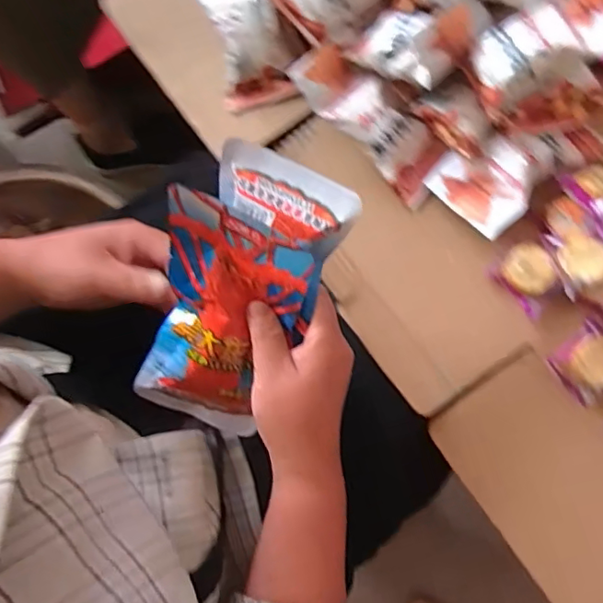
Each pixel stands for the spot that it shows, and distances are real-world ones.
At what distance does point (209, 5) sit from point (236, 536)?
44.9 cm

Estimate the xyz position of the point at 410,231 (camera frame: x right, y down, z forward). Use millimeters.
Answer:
(100, -63, 495)

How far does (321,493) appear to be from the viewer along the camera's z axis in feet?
1.220

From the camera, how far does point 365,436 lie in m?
0.551

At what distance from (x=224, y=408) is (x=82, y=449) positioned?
0.145m

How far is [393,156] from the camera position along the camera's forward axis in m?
0.469

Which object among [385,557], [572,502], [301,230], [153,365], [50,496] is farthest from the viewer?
[385,557]

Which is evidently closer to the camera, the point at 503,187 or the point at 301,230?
the point at 301,230

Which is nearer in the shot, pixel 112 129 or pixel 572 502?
pixel 572 502

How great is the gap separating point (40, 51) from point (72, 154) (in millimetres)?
247

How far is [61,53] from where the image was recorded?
818mm

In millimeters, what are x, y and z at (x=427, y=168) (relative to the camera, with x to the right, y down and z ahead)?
(111, -115, 475)

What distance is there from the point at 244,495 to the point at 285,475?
0.092 m

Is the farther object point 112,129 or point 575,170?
point 112,129

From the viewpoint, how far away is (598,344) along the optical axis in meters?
0.427

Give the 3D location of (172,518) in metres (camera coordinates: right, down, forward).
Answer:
(-0.079, 0.137, 0.354)

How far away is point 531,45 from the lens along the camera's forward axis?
1.322ft

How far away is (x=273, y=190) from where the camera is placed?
14.26 inches

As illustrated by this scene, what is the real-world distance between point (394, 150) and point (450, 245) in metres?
0.095

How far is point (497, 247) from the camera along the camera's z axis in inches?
17.98

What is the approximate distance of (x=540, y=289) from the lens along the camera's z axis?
436 mm

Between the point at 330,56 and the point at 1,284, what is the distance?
1.011 feet

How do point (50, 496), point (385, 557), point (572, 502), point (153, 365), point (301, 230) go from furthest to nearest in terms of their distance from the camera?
point (385, 557) > point (572, 502) > point (153, 365) > point (301, 230) > point (50, 496)
